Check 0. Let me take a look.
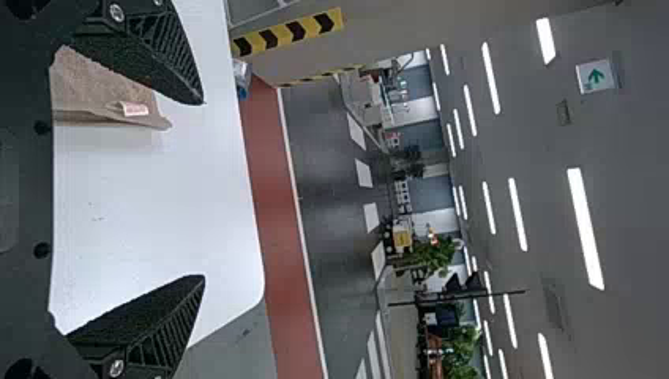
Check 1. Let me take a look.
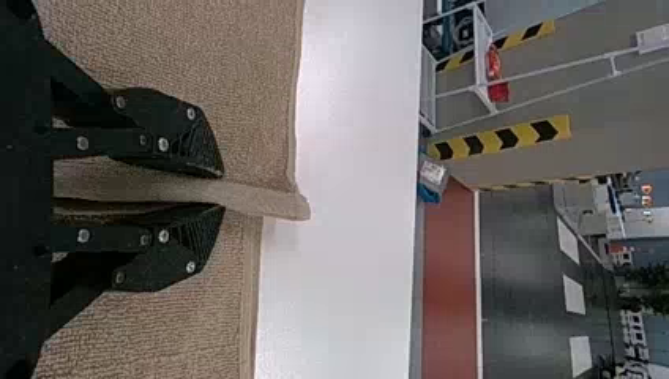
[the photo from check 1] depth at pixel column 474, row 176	8.1 feet
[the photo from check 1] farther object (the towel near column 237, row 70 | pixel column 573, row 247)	Pixel column 573, row 247
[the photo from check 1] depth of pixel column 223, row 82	0.8 feet
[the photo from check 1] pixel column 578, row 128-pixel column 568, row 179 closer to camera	Pixel column 578, row 128
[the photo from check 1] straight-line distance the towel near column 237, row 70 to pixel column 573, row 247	26.3 feet
